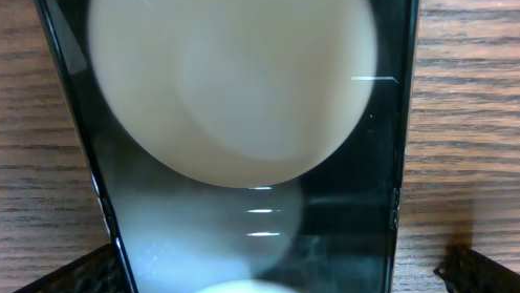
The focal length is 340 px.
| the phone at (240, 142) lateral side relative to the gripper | left |
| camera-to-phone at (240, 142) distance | 8 cm |
